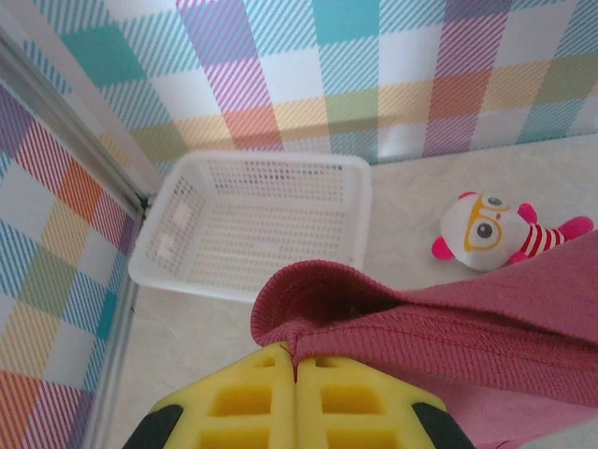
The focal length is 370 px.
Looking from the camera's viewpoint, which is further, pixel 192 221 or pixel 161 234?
pixel 192 221

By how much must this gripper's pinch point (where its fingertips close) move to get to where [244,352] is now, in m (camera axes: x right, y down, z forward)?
(-0.077, 0.159, 0.471)

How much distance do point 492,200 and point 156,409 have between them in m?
0.587

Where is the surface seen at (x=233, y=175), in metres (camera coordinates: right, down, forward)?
(-0.113, -0.094, 0.685)

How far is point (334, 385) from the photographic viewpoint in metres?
0.070

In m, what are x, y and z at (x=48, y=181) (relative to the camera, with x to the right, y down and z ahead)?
(-0.387, -0.069, 0.572)

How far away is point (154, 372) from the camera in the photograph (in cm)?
57.0

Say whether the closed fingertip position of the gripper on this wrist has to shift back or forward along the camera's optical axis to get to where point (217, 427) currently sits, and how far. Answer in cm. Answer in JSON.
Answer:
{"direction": "back", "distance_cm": 3.5}

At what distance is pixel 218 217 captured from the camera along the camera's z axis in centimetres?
70.4

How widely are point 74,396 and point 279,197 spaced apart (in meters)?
0.469

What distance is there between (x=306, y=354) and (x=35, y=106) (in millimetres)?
651

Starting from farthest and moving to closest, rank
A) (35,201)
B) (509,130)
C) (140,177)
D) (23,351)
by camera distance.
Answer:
(140,177), (509,130), (35,201), (23,351)

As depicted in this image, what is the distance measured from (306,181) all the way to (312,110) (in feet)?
0.394

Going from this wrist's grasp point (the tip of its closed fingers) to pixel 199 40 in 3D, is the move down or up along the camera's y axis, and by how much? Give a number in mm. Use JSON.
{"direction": "up", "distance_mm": 296}

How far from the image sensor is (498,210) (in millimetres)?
531

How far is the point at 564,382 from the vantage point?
3.23 inches

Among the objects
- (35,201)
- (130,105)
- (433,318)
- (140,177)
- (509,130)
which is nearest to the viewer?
(433,318)

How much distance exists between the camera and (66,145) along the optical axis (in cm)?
62.0

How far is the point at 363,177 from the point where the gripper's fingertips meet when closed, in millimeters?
503

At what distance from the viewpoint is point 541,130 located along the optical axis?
67.3 cm

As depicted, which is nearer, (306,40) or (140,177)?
(306,40)

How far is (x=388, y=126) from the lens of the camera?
656 millimetres

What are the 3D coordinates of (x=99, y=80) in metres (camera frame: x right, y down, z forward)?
(-0.298, -0.223, 0.559)

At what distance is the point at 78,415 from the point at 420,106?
0.753 metres

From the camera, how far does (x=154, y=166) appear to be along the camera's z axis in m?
0.721

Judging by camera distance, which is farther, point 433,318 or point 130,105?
point 130,105

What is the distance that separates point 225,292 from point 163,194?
0.732ft
